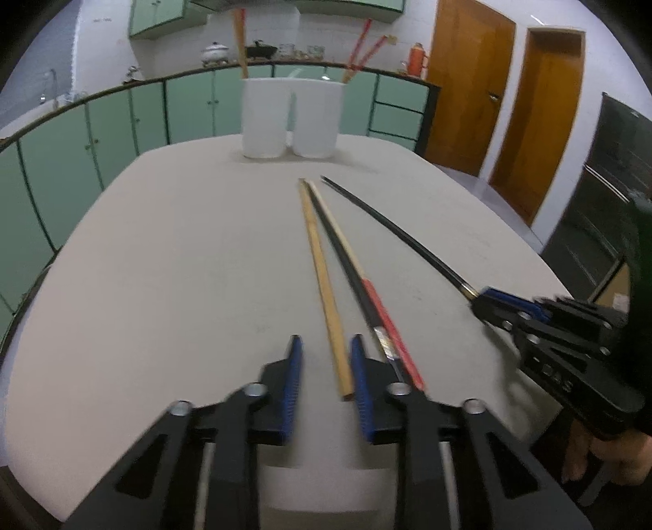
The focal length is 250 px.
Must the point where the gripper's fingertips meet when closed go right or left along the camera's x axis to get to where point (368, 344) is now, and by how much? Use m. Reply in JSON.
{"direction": "right", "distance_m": 0.025}

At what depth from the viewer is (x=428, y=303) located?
0.535 ft

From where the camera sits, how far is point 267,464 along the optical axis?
0.085m

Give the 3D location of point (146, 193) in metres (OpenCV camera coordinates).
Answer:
(-0.221, -0.104, 0.238)

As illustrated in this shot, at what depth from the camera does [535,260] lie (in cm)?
23.2

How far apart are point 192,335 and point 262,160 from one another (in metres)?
0.281

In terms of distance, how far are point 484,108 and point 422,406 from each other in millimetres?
2832

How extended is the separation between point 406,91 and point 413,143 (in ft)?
1.398

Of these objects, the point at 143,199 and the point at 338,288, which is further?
the point at 143,199

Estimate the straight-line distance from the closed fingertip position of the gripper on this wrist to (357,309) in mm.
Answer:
34

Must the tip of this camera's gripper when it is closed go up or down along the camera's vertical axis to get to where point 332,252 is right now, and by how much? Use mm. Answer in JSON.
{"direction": "up", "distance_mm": 54}

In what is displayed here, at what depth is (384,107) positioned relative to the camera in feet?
4.751

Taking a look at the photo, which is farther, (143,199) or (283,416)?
(143,199)

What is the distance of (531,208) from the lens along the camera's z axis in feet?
5.355

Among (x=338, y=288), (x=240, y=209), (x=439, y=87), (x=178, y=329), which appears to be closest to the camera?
(x=178, y=329)

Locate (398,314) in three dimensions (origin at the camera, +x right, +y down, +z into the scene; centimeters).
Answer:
(4.7, 2.3, 15.4)

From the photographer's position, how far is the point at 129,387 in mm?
94

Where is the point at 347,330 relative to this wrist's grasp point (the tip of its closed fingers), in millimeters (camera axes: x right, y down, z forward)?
(13, -4, 11)

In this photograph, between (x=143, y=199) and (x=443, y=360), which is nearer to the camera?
(x=443, y=360)

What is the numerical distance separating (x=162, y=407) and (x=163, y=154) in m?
0.441

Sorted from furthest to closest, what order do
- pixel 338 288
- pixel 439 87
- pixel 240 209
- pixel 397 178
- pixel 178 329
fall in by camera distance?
1. pixel 439 87
2. pixel 397 178
3. pixel 240 209
4. pixel 338 288
5. pixel 178 329

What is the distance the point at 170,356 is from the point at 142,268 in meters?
0.087

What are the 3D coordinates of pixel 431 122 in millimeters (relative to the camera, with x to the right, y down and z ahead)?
(789, -1153, 1484)

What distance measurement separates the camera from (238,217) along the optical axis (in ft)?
0.691

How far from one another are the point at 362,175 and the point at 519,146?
2.700 metres

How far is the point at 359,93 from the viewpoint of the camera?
139.0 cm

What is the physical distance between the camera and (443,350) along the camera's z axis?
5.37 inches
